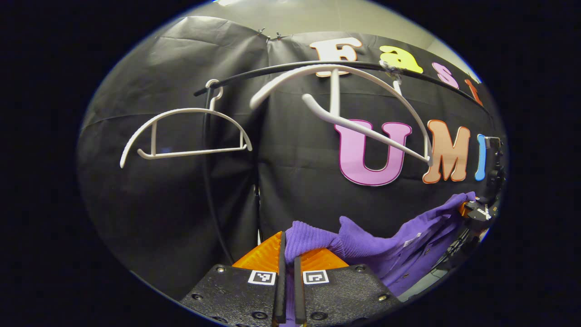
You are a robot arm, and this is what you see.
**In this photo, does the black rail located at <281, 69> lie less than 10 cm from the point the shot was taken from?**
No.

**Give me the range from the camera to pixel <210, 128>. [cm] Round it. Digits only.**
39

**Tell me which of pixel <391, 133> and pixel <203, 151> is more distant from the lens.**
pixel <391, 133>

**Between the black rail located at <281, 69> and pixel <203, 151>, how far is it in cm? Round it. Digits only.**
23

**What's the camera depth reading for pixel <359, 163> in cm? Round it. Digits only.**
53

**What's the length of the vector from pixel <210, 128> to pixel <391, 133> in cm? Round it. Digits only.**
62

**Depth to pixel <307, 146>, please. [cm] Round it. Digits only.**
58

